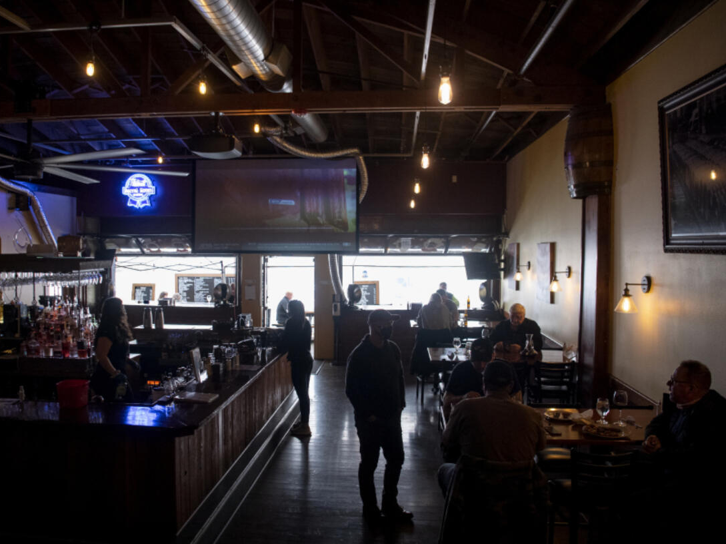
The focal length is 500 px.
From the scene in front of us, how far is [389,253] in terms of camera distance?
1114 cm

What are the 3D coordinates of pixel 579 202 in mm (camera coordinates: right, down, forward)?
(2697, -868, 6393)

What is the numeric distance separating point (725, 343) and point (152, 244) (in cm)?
1068

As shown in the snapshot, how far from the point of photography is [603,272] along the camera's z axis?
209 inches

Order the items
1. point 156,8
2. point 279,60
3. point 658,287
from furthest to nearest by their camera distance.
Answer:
point 156,8, point 279,60, point 658,287

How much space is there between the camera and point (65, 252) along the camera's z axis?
20.1 ft

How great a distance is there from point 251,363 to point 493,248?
6.69m

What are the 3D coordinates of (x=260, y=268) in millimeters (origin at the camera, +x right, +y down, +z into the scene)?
(-2280, -75, 11082)

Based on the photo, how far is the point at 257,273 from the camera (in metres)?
11.1

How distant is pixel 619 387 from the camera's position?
5.17 metres

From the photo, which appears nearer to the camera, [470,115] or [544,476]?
[544,476]

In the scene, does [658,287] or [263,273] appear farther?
[263,273]

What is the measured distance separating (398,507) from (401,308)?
6.61m

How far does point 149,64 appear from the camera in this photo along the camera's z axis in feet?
19.4

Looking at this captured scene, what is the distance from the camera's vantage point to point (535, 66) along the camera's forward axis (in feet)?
17.5

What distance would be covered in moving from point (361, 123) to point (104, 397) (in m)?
6.72

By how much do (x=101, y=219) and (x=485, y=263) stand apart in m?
8.65

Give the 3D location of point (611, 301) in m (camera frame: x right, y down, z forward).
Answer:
(2.59, 0.31, 5.33)

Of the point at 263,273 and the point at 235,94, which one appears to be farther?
the point at 263,273

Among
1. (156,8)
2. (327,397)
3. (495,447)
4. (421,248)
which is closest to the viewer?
(495,447)

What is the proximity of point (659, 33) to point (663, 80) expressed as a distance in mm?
461

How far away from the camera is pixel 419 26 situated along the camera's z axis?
521cm

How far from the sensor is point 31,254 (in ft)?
18.8
